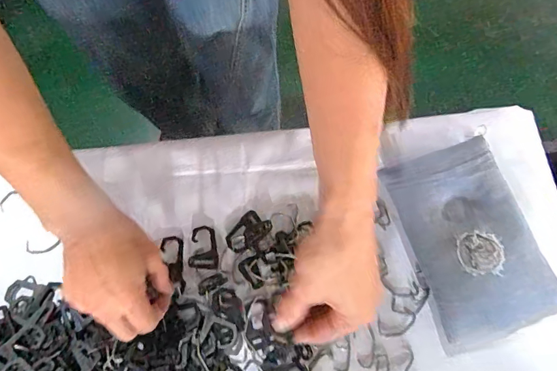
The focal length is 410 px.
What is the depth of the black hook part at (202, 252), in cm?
40.9
